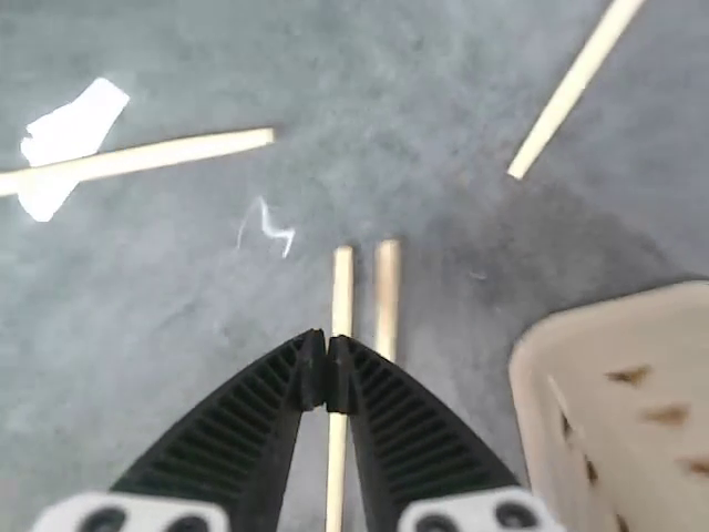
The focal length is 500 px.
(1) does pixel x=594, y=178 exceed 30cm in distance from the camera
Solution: No.
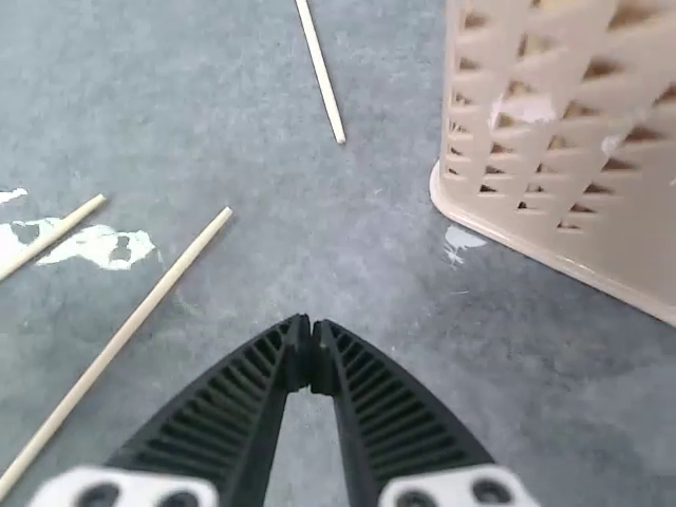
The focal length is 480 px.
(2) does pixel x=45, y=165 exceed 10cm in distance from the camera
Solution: Yes.
